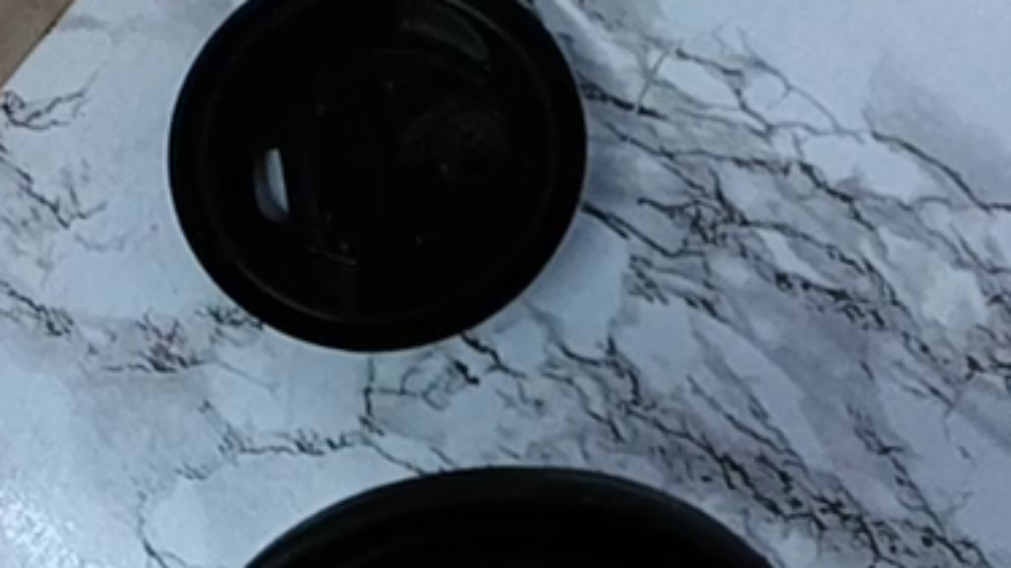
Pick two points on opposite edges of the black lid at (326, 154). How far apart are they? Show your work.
Physical size ~ 9.0 cm
Opposite edges: (171, 154), (585, 154)
Size in the image = 585 - 171 = 414 px
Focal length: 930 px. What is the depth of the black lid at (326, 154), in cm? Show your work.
Distance = focal length * physical size / size in the image = 930 * 9.0 / 414 = 20.2 cm
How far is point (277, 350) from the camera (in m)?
0.211
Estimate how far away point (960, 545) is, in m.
0.209
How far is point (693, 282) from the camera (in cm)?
21.3
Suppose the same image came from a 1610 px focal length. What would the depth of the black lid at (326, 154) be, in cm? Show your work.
Distance = focal length * physical size / size in the image = 1610 * 9.0 / 414 = 35.0 cm
